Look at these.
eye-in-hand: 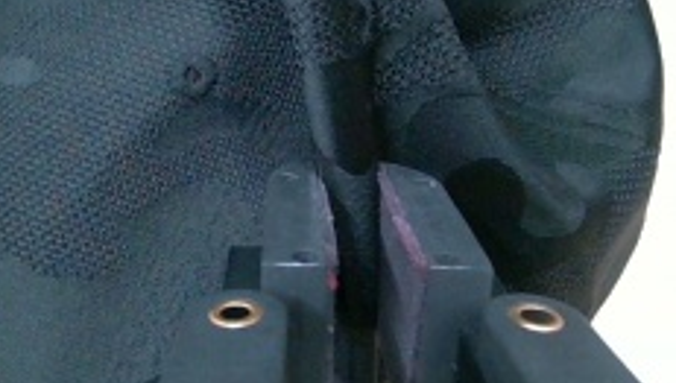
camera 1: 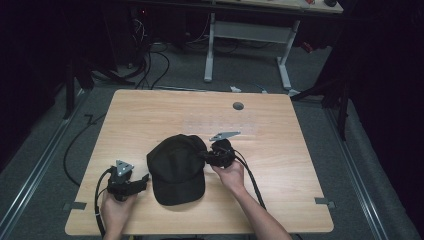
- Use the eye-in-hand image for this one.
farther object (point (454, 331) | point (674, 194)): Point (674, 194).
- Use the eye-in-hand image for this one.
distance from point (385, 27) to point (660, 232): 3.9 in.
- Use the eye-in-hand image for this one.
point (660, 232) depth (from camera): 6.0 in.
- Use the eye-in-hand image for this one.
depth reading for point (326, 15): 3.4 in.
